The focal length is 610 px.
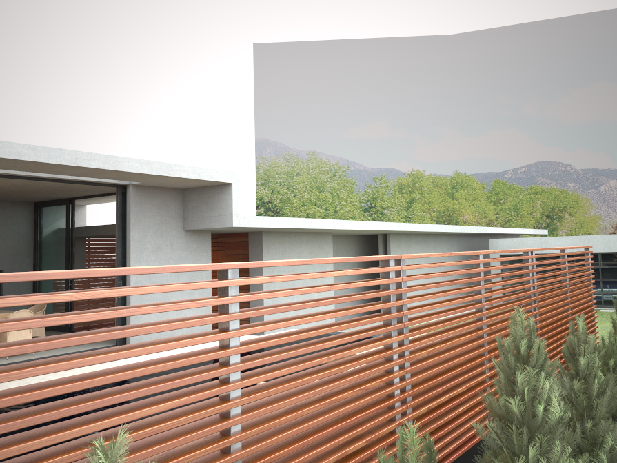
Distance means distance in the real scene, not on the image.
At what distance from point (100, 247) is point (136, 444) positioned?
16208mm

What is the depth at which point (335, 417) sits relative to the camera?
4.03 meters

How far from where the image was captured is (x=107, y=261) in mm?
18222

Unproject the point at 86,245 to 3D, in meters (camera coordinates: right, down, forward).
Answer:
(-6.37, 0.39, 17.68)

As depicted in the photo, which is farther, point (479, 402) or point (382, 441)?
point (479, 402)

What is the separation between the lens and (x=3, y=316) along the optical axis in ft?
38.8

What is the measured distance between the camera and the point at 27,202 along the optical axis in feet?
51.9

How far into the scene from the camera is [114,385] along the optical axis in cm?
881

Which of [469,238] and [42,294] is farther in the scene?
[469,238]

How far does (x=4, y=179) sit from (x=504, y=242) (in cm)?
1964

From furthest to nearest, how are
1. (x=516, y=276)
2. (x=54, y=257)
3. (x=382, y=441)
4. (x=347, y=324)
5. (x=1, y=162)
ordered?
(x=516, y=276)
(x=54, y=257)
(x=1, y=162)
(x=382, y=441)
(x=347, y=324)

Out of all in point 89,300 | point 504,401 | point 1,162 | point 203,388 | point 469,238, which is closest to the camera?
point 203,388

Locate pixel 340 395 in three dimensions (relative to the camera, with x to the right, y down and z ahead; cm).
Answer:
(20, 102, 389)

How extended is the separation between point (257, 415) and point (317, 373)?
1.94 ft

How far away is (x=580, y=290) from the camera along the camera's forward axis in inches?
379

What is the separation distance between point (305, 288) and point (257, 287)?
1240cm

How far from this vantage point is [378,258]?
4.36 meters

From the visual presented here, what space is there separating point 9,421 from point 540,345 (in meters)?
3.49

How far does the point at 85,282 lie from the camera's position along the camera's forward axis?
17634mm

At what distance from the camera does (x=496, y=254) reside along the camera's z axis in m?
25.4

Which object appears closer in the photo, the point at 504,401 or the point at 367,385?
the point at 367,385

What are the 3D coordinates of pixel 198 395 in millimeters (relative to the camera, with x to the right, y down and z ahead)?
(-513, 762, 2907)

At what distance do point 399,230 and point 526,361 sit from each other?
14560 mm
